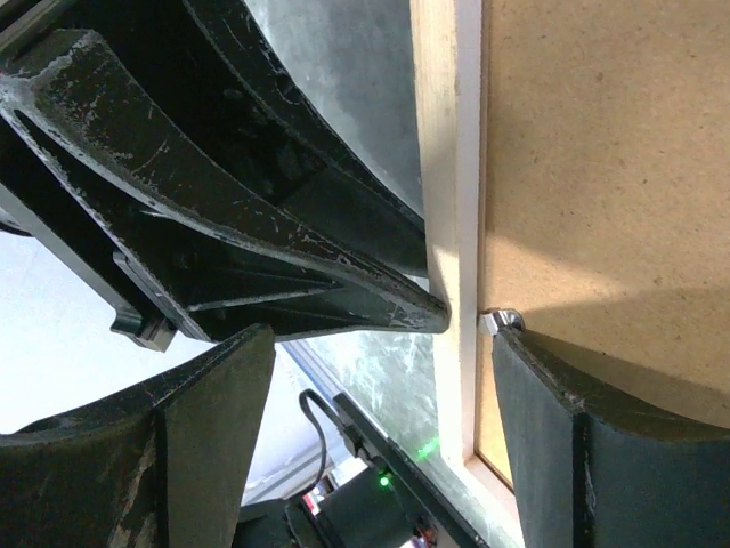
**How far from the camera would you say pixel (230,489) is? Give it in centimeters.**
11.4

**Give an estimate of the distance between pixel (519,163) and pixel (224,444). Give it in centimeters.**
9.2

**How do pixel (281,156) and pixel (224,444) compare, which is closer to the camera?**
pixel (224,444)

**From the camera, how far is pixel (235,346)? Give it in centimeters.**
12.2

